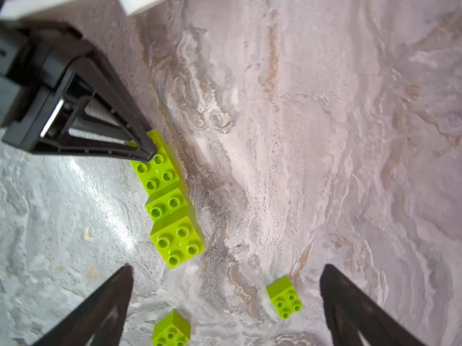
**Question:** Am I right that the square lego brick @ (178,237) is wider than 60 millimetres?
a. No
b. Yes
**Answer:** a

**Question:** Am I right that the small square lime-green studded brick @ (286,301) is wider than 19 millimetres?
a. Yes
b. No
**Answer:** a

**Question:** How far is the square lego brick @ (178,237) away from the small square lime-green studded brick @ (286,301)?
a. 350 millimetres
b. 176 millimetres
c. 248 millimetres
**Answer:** b

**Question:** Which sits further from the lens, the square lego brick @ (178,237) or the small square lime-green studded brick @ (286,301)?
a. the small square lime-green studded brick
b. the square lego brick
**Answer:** a

